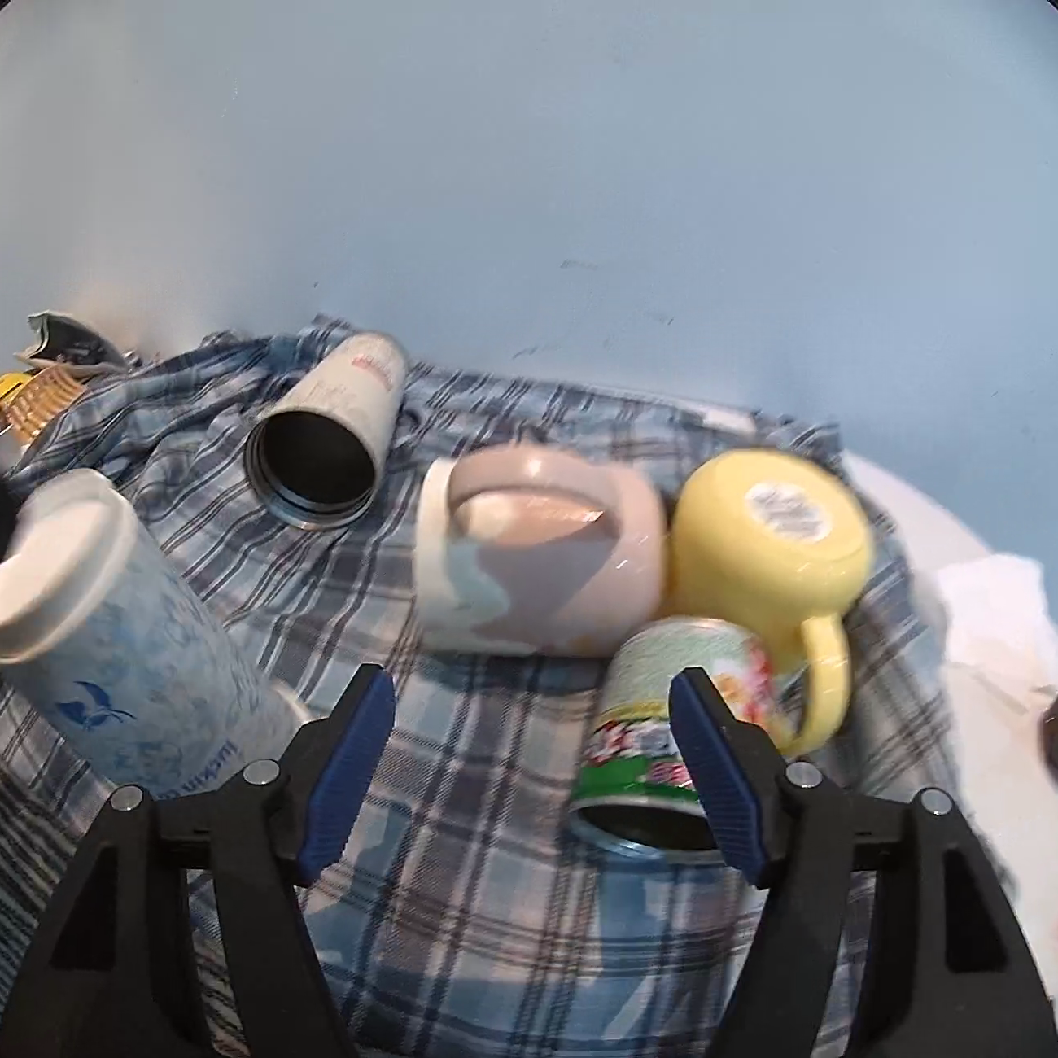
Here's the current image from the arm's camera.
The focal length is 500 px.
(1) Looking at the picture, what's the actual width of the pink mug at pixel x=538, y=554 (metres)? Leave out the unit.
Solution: 0.089
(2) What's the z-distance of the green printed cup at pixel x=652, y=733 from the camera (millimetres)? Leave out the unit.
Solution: 134
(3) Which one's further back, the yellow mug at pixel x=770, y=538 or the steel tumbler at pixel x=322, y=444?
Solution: steel tumbler
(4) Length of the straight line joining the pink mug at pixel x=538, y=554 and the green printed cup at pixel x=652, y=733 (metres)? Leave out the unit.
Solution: 0.071
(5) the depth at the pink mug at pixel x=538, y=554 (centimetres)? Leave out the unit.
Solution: 17.2
